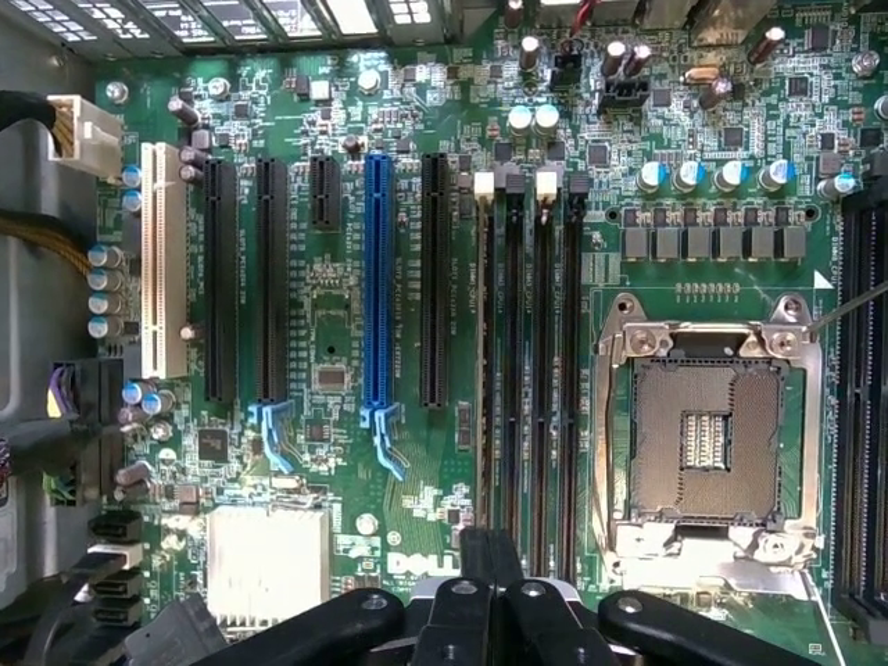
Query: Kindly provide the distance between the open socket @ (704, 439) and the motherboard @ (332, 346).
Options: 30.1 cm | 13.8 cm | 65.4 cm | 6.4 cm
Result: 13.8 cm
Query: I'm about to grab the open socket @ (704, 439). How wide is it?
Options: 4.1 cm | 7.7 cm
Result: 7.7 cm
